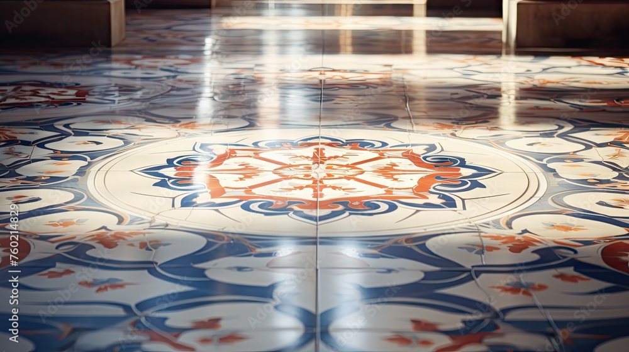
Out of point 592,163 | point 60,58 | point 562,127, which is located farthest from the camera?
point 60,58

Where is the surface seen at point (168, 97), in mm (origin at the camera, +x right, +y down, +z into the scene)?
(-736, -399, 3857)

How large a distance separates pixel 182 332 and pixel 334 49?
454 cm

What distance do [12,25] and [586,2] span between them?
14.5 feet

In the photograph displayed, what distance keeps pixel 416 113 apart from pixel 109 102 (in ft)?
4.87

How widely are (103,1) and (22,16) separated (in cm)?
65

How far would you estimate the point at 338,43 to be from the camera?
20.1 feet

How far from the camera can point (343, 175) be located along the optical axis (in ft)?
8.14

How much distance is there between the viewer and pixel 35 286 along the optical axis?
161 cm

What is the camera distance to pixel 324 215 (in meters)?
2.09

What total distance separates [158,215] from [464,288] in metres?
0.88

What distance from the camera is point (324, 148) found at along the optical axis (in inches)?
111

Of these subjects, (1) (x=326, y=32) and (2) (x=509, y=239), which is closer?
(2) (x=509, y=239)

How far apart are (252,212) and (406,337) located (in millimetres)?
804

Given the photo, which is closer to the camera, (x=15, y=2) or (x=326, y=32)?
(x=15, y=2)

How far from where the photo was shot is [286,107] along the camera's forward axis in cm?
356

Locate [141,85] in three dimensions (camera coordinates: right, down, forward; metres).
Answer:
(-0.94, -0.49, 4.17)

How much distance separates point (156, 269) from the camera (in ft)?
5.57

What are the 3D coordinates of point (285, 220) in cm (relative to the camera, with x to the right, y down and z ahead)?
(-8, 12, 204)

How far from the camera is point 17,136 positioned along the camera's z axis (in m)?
3.00

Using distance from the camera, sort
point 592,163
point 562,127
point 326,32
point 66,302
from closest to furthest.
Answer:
point 66,302 < point 592,163 < point 562,127 < point 326,32

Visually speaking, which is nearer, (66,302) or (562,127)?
(66,302)

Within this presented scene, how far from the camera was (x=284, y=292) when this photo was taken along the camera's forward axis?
62.3 inches
